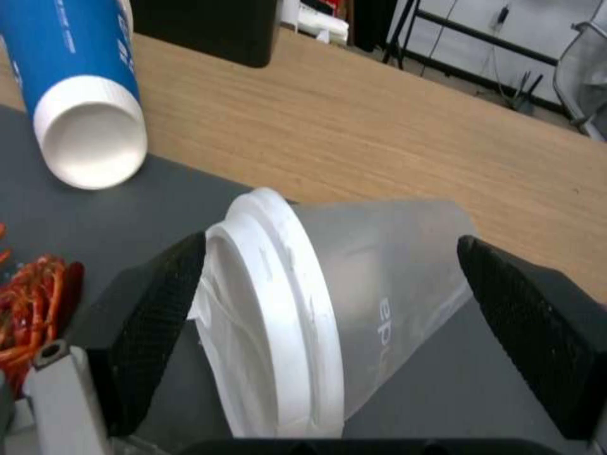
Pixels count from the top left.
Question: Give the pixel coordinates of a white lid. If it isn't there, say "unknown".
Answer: (284, 315)

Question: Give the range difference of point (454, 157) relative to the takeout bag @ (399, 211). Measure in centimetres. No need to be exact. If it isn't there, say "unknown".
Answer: unknown

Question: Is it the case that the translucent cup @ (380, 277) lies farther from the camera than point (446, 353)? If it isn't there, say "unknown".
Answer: nope

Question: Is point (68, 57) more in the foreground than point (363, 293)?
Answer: nope

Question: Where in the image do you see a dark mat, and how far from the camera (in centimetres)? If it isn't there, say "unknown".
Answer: (76, 220), 19 cm

